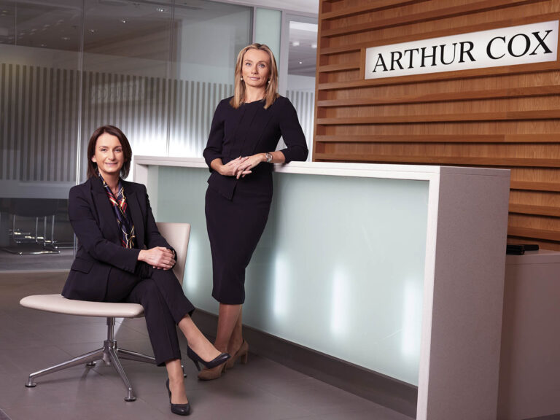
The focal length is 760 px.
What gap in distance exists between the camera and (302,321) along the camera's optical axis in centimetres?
410

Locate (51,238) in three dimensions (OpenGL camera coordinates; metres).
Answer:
(-2.37, -0.29, -7.84)

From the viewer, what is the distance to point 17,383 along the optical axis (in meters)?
3.76

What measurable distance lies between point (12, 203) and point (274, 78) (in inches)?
175

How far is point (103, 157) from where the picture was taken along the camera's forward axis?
12.6 ft

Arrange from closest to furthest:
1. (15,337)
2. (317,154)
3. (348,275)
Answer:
(348,275) < (15,337) < (317,154)

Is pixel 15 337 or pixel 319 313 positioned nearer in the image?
pixel 319 313

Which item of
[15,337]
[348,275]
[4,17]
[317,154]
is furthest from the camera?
[4,17]

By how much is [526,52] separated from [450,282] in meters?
1.85

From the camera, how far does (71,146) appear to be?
7.89 meters

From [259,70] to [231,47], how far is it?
5.19 m

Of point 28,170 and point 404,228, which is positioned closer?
point 404,228

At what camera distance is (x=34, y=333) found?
16.1ft

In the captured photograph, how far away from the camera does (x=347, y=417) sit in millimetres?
3488

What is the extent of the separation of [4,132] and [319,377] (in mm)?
4884

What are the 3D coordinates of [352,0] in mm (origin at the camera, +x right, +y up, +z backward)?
(577, 1668, -6020)

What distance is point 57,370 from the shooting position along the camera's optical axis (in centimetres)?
376

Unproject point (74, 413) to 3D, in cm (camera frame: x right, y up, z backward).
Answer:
(-91, -90, -336)

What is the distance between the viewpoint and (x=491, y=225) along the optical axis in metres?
3.33

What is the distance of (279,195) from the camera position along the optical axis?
4250 millimetres

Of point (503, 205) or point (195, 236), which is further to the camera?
point (195, 236)

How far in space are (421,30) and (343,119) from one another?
3.29 feet

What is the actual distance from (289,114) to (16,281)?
4164 millimetres
